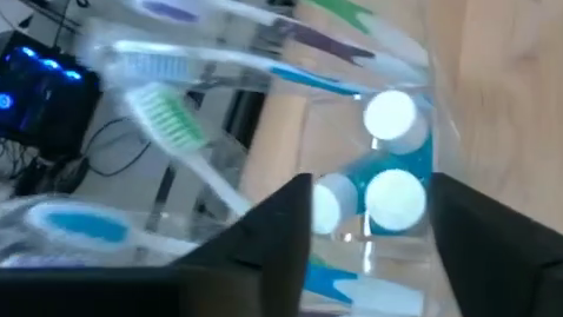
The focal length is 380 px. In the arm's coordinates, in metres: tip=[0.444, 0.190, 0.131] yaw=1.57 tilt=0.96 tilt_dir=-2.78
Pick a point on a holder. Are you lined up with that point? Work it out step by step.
Holder: pixel (395, 156)
Spot straight below the gripper: (410, 220)
Offset right in the picture ≈ -0.006 m
Offset up in the picture ≈ 0.031 m
Picture right, in the arm's axes = (cos(yaw), sin(yaw)) = (cos(1.57), sin(1.57)) = (0.001, 1.000)
Picture up, in the arm's axes = (-sin(yaw), cos(yaw)) = (-1.000, 0.001)
Move = offset right * picture right + offset up * picture up = -0.006 * (0.001, 1.000) + 0.031 * (-1.000, 0.001) = (-0.031, -0.006) m
Goal = tip + move = (0.444, 0.190) + (-0.031, -0.006) = (0.413, 0.184) m
Length of the move = sqrt((-0.031)^2 + (-0.006)^2) = 0.032 m
Lined up (within 0.02 m)? 0.032 >= 0.02, so no
